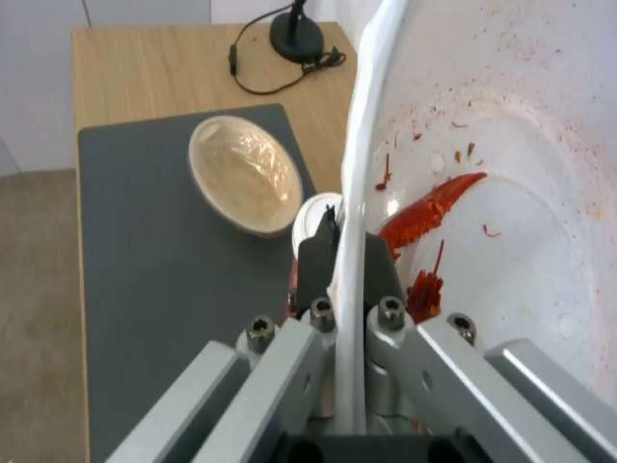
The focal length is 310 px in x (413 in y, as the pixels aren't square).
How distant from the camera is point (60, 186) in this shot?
1.309 metres

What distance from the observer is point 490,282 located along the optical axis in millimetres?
172

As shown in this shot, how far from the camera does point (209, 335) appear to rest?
0.455m

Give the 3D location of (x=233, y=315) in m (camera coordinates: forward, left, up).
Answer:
(0.476, 0.115, -0.098)

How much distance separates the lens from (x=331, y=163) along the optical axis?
670 mm

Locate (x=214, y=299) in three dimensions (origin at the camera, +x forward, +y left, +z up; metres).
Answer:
(0.481, 0.146, -0.080)

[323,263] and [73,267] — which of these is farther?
[73,267]

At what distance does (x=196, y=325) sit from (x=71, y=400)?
862mm

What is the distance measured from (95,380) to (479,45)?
0.486 metres

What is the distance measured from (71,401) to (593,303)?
129.4cm

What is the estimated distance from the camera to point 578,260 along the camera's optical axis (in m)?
0.171

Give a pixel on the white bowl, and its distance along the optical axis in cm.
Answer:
(513, 192), 17.1 cm

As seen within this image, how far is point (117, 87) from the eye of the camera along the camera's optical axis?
0.636 metres

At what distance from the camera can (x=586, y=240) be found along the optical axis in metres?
0.169

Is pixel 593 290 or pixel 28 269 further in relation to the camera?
pixel 28 269

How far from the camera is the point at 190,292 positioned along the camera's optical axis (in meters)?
0.477

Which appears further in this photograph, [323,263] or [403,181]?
[403,181]

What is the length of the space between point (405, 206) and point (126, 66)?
716 mm
